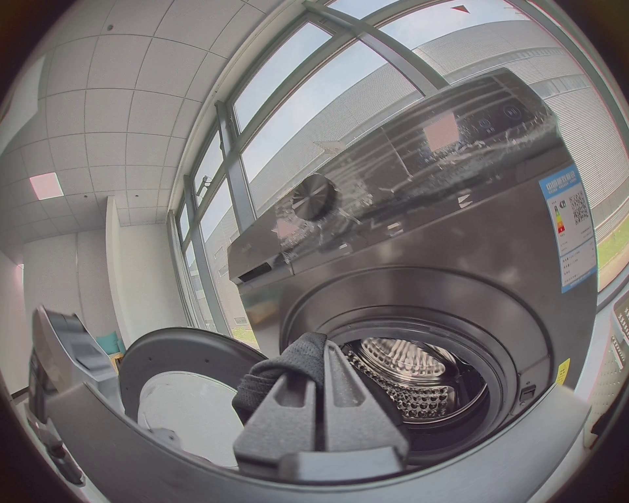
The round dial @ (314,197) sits 19.7 cm from the camera.
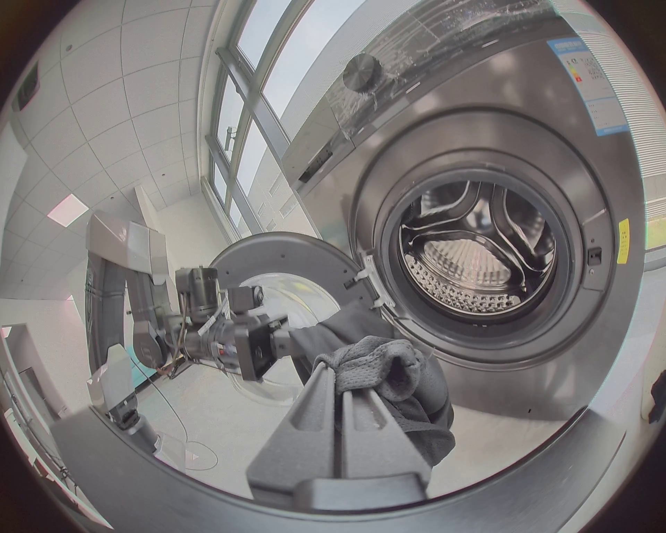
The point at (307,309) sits 33.8 cm from the camera.
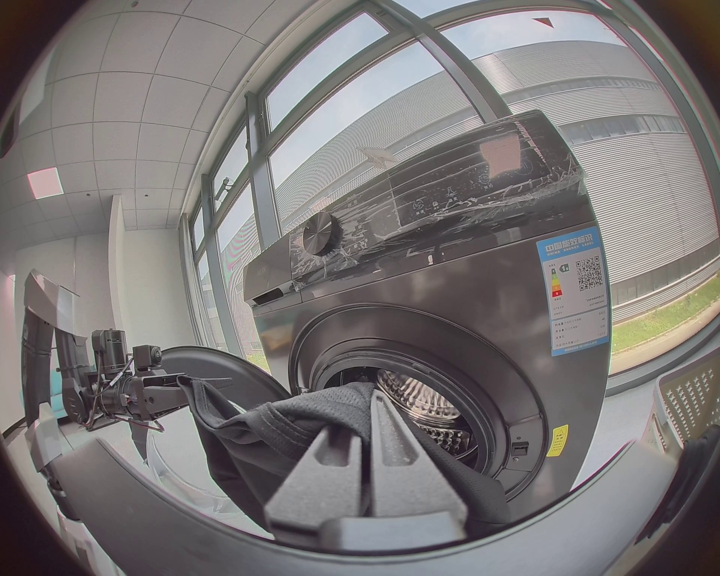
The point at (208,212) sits 213.9 cm from the camera.
